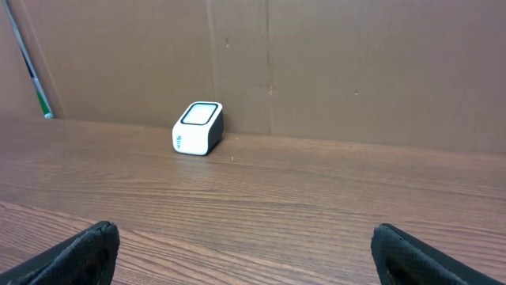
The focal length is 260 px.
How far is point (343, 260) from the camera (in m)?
0.307
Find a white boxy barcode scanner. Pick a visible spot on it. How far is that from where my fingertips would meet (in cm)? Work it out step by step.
Where the fingertips would meet: pixel (250, 235), depth ≈ 9.5 cm
White boxy barcode scanner: pixel (198, 131), depth ≈ 55.8 cm
Ahead = object depth - fingertip depth = 55.8 - 9.5 = 46.3 cm
Right of the fingertips ≈ -11.4 cm
Down from the fingertips ≈ -5.7 cm
Straight-line distance = √(ahead² + right² + down²) = √(46.3² + (-11.4)² + (-5.7)²) = 48.0 cm
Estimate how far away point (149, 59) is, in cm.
70.1
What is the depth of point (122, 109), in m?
0.818
